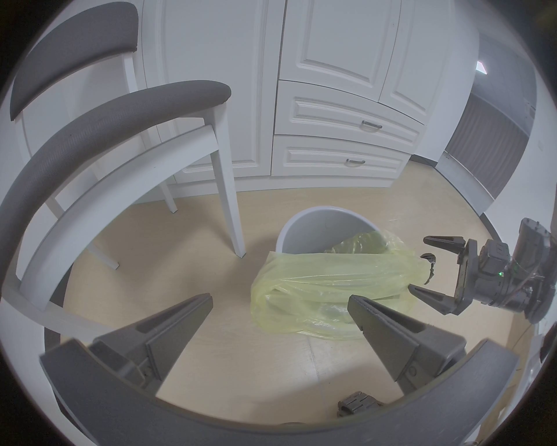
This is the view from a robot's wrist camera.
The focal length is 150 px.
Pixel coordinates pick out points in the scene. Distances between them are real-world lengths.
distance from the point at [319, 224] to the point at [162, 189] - 551 millimeters
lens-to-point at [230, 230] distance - 369 millimeters
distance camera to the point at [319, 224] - 324 millimeters
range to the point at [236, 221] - 344 millimeters
